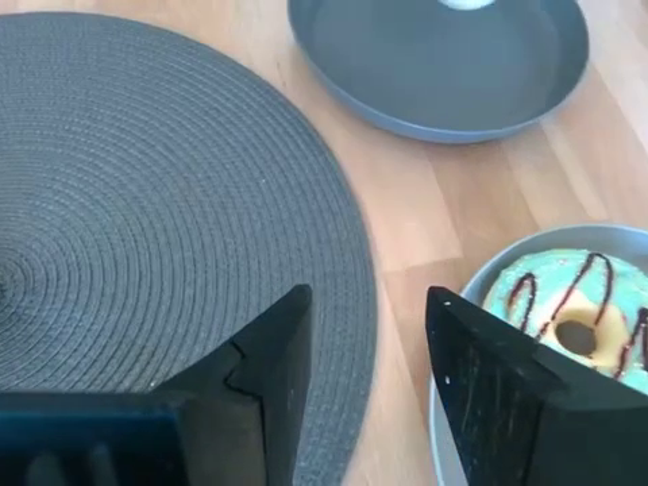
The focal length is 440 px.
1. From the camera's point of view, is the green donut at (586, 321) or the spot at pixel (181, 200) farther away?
spot at pixel (181, 200)
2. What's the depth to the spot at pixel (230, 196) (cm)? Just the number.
23.5
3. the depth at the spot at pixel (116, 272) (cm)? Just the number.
21.4
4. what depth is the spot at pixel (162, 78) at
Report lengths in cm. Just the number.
26.6
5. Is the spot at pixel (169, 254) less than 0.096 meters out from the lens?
no
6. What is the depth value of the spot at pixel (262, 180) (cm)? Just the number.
24.0
